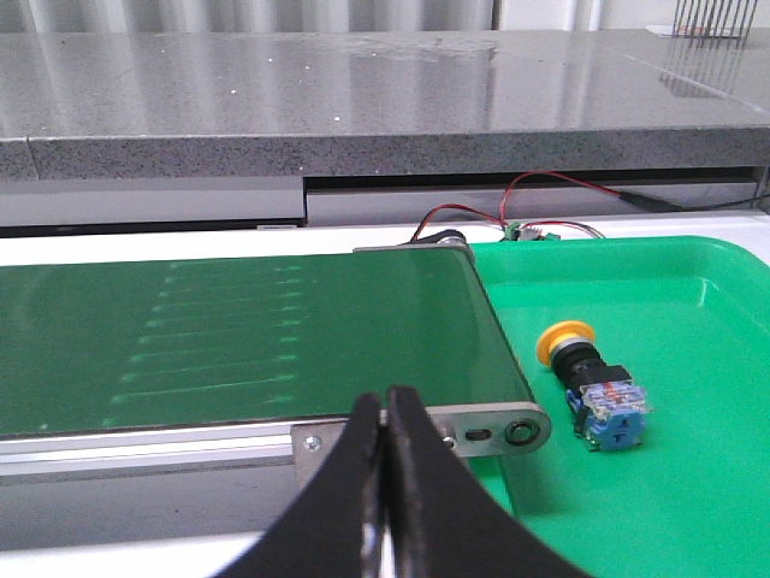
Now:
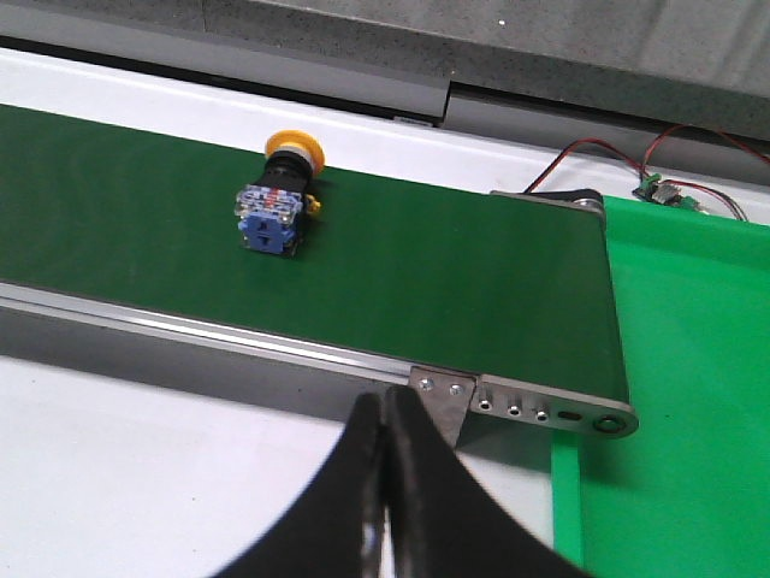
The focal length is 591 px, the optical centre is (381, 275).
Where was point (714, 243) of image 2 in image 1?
[584, 264]
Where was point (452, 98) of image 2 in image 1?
[309, 196]
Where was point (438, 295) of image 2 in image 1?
[312, 350]
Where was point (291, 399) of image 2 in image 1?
[168, 523]
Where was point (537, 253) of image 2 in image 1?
[410, 291]
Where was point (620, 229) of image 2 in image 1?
[493, 270]
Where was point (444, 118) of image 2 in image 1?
[307, 218]
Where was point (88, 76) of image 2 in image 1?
out of view
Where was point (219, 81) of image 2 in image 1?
[66, 230]
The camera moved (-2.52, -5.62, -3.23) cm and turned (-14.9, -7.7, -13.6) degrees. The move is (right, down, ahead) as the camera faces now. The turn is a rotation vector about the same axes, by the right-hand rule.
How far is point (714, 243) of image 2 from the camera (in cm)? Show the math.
Match in image 1: (584, 264)
Lens distortion: small
With the camera's turn undone = (584, 264) rotated by (14.9, 7.7, 13.6) degrees = (701, 165)
Parallax in y = 165 - 243 = -78 px
Pixels from centre = 165 - 275 = -110 px
Depth = (focal length * move down - pixels from centre * move ahead) / parallax = (591 * (-5.62) - (-110) * (-3.23)) / (-78) = (-3321.42 - 355.3) / (-78) = -3676.72 / (-78) = 47.1 cm
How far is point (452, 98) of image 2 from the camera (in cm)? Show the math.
Match in image 1: (309, 196)
Lens distortion: small
With the camera's turn undone = (309, 196) rotated by (14.9, 7.7, 13.6) degrees = (427, 26)
Parallax in y = 26 - 98 = -72 px
Pixels from centre = 26 - 275 = -249 px
Depth = (focal length * move down - pixels from centre * move ahead) / parallax = (591 * (-5.62) - (-249) * (-3.23)) / (-72) = (-3321.42 - 804.27) / (-72) = -4125.69 / (-72) = 57.3 cm
